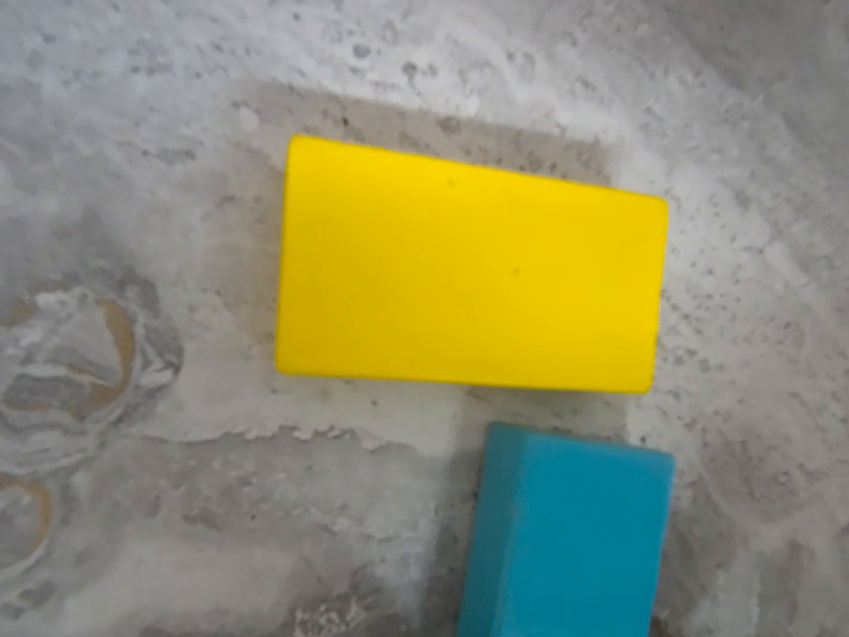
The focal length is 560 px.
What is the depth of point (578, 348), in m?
0.09
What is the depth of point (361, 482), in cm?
9.4
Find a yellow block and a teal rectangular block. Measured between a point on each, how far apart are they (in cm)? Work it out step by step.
Yellow block: pixel (460, 274), depth ≈ 8.0 cm
Teal rectangular block: pixel (560, 532), depth ≈ 8.5 cm
Gap in the image plane ≈ 3.9 cm
Depth gap = 8.5 - 8.0 = 0.5 cm
Distance = sqrt(gap in the image plane^2 + depth gap^2) = sqrt(3.9^2 + 0.5^2) = 3.9 cm
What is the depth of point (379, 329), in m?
0.08
